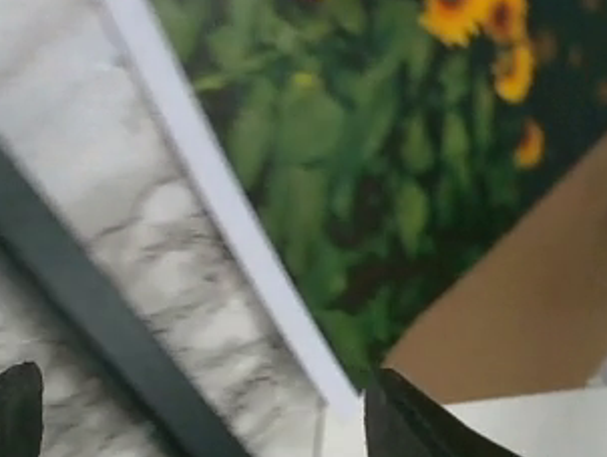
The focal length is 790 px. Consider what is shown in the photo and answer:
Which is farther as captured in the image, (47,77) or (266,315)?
(266,315)

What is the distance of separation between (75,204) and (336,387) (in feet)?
0.488

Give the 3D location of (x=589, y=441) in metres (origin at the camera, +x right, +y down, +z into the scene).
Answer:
(0.176, 0.132, 0.491)

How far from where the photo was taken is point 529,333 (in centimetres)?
43.9

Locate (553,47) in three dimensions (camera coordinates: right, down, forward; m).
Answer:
(0.129, -0.093, 0.428)

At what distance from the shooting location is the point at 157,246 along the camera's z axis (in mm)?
287

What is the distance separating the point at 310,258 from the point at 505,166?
133 mm

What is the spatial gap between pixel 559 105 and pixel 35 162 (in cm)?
29.0

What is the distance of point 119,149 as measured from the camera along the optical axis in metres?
0.275

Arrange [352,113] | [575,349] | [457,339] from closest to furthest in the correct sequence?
[352,113], [457,339], [575,349]

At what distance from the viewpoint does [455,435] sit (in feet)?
0.347

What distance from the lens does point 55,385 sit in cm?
26.5

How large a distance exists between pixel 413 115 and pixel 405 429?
0.877ft

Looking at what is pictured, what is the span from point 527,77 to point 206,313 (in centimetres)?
21.8

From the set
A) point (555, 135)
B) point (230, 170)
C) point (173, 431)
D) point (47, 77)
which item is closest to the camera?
point (47, 77)

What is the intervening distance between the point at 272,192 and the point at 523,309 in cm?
18.4

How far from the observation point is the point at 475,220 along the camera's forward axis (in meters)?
0.400

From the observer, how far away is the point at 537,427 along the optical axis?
17.86 inches

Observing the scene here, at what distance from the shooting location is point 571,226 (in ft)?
1.490

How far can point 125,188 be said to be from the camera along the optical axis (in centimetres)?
27.8

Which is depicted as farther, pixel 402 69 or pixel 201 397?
pixel 402 69

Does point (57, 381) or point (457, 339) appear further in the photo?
point (457, 339)

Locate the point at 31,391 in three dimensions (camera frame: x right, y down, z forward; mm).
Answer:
(-48, 29, 135)
